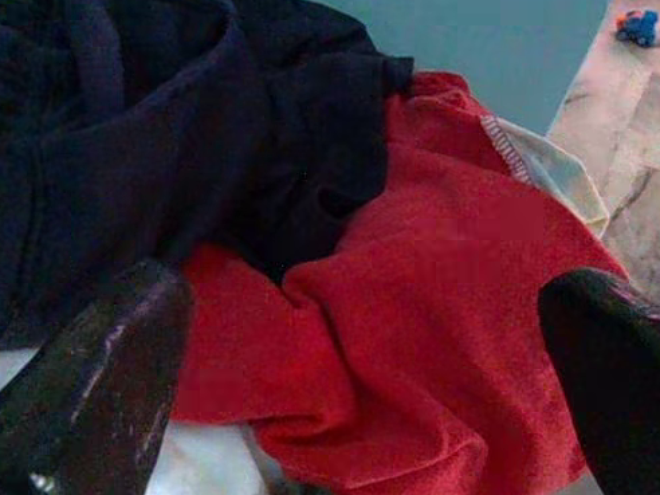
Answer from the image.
Q1. At what distance from the camera does the red cloth at x=409, y=341 appear?
A1. I'd estimate 0.156 m.

Q2. Estimate depth: the spot at x=659, y=120.
A2. About 1.136 m from the camera.

Q3. what depth is the spot at x=319, y=454 at
A3. It's about 0.144 m away.

